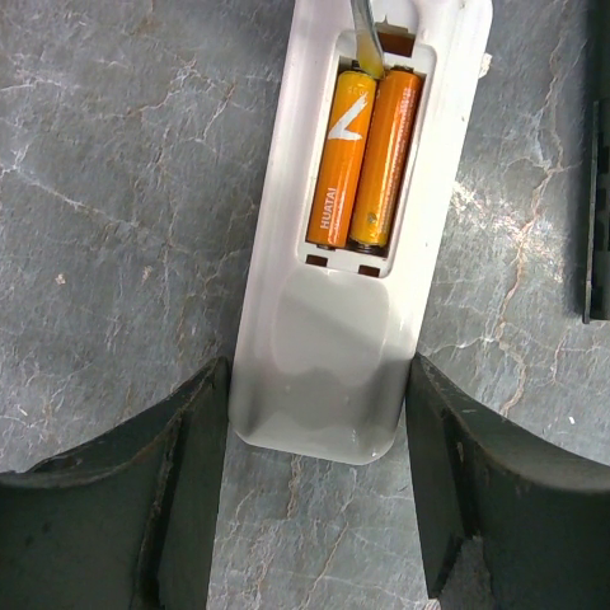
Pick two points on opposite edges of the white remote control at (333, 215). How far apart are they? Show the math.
Physical size ≈ 4.7 cm
Edges: (261, 202), (441, 236)
Size in pixels = √((441 − 261)² + (236 − 202)²) = 183 px
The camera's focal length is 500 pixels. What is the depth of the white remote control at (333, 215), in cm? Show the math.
Distance from the camera = focal length × physical size ÷ size in pixels = 500 × 4.7 ÷ 183 = 12.8 cm
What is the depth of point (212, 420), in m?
0.12
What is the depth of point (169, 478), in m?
0.09
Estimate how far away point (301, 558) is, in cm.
16.3
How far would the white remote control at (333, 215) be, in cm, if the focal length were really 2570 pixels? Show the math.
Distance from the camera = focal length × physical size ÷ size in pixels = 2570 × 4.7 ÷ 183 = 66.0 cm
